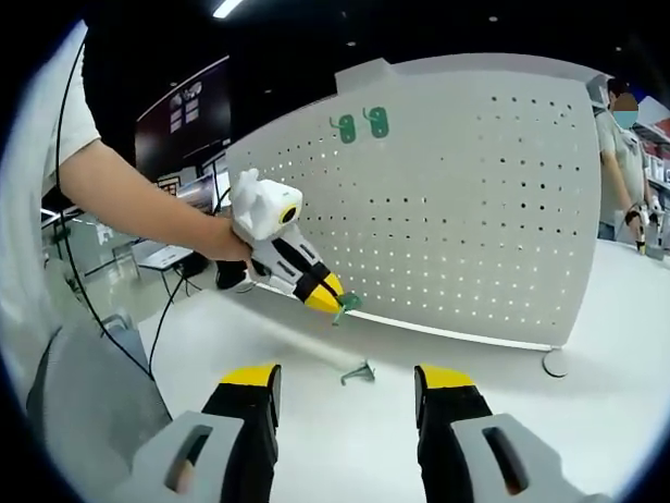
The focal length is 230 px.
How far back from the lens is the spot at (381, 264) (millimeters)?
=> Looks like 345 mm.
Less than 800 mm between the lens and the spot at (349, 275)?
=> Yep.
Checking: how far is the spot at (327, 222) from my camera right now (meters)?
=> It's 0.381 m away.
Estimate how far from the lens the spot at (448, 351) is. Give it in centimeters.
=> Maybe 28.0 cm.
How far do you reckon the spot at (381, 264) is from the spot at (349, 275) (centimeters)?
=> About 6.8 cm.
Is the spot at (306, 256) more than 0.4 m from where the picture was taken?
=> Nope.
